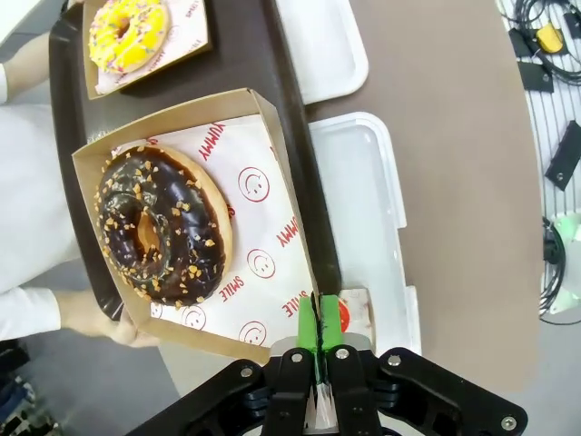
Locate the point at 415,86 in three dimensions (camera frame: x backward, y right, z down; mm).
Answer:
(-445, 192, -206)

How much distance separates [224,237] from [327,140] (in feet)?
1.197

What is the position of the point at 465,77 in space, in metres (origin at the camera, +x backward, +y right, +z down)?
(-0.424, 0.272, -0.224)

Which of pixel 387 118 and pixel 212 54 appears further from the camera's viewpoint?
pixel 387 118

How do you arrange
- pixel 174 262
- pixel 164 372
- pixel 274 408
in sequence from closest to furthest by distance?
pixel 274 408 → pixel 174 262 → pixel 164 372

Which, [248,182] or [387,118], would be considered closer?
[248,182]

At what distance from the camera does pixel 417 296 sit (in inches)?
20.42

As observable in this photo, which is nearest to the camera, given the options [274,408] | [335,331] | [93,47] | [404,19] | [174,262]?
[274,408]

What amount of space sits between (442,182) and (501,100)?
17.0 centimetres

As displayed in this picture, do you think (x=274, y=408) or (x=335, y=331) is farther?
(x=335, y=331)

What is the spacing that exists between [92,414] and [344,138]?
3365mm

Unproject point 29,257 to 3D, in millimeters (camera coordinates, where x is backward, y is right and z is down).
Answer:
(-441, -448, 60)

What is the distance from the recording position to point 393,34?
0.432 metres

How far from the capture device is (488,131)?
435 millimetres

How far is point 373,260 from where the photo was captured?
513mm

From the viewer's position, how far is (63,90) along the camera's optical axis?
0.310 m

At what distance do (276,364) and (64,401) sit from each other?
3783 mm

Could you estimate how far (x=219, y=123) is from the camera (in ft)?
0.493

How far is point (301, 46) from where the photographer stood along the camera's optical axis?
0.460 metres

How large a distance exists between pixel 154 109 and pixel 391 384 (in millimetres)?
316

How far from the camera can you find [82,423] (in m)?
2.515

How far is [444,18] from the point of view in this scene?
1.332ft

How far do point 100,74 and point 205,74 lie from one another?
0.122m
